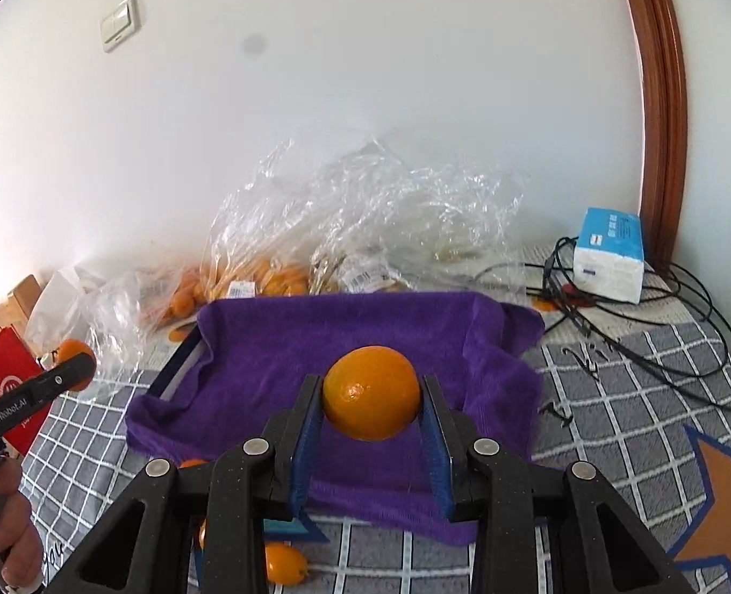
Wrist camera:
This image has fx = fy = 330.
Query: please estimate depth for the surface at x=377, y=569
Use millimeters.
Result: The z-distance from the camera to the surface at x=377, y=569 is 160 mm.
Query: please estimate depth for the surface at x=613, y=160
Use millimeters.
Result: The z-distance from the camera to the surface at x=613, y=160 is 360 mm.
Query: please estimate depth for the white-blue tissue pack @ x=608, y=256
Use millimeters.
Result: The z-distance from the camera to the white-blue tissue pack @ x=608, y=256 is 287 mm.
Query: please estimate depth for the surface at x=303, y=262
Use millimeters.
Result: The z-distance from the camera to the surface at x=303, y=262 is 440 mm.
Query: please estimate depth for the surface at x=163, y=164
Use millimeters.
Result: The z-distance from the camera to the surface at x=163, y=164 is 442 mm.
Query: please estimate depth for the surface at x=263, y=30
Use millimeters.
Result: The z-distance from the camera to the surface at x=263, y=30 is 323 mm.
